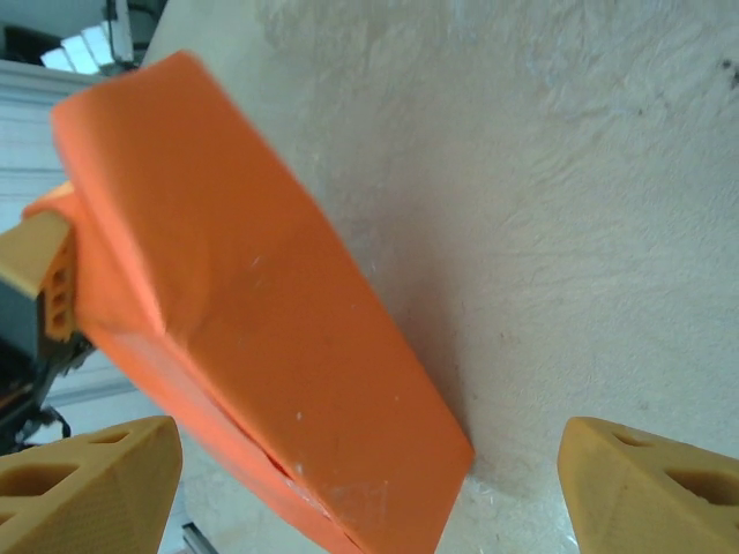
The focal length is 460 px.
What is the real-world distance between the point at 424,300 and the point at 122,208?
5.94 inches

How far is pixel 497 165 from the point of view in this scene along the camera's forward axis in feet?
0.642

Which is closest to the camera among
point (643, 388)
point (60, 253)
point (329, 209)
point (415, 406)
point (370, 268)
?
point (643, 388)

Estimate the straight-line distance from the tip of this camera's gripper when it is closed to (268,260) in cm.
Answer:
8.5

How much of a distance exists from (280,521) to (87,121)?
0.396 meters

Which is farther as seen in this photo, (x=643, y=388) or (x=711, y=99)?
(x=643, y=388)

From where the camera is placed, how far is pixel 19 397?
0.236m

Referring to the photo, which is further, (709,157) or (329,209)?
(329,209)

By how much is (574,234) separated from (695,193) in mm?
41

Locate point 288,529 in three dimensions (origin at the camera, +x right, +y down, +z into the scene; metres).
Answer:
(-0.071, 0.229, 0.405)

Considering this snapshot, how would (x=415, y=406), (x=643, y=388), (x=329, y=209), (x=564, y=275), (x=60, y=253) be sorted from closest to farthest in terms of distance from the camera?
(x=643, y=388)
(x=564, y=275)
(x=415, y=406)
(x=60, y=253)
(x=329, y=209)

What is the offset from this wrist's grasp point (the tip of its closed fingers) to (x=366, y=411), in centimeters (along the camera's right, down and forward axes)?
(-0.1, 2.0, 8.5)

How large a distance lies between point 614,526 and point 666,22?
0.147 meters

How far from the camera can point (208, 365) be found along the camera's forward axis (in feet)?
0.465

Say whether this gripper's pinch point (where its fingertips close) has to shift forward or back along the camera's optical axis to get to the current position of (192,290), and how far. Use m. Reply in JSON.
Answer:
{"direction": "forward", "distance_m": 0.048}

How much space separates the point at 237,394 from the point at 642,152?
0.508ft

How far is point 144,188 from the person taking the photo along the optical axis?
139 millimetres

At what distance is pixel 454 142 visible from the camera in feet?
0.700

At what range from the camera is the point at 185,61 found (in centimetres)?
15.7

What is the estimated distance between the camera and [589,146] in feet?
0.535

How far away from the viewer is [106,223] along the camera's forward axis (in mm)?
134

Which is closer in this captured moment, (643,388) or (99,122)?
(99,122)

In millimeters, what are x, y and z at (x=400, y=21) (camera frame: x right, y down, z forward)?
(17, -132, 236)

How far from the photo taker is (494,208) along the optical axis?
0.199 metres

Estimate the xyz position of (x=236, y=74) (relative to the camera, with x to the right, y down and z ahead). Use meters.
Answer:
(-0.119, -0.181, 0.410)

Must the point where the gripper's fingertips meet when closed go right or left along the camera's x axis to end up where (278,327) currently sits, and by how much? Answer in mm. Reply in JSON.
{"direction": "left", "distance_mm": 31}

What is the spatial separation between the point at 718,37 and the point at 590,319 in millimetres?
95
